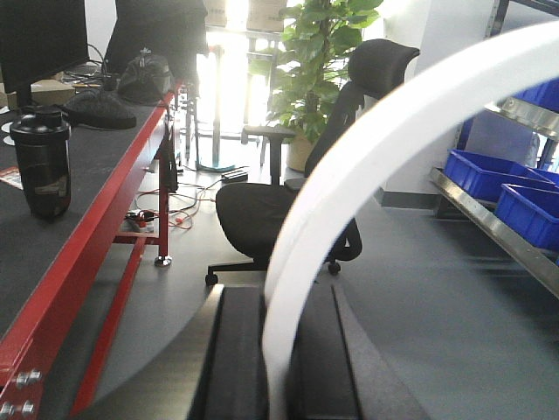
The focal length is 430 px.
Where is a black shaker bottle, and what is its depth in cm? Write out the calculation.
Location: (39, 133)
Endpoints: (40, 107), (40, 217)
Size in the image = 217 - 107 = 110 px
Actual size ≈ 17.9 cm
Depth = focal length × actual size / size in the image = 430 × 17.9 / 110 = 70.0 cm
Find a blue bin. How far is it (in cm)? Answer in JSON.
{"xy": [527, 209], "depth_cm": 193.7}
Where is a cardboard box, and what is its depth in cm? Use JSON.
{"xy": [47, 92], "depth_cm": 151.6}
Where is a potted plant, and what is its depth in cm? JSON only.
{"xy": [320, 35], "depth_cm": 281.1}
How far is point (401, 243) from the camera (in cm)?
247.7
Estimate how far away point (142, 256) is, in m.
2.085
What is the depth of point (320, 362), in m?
0.081
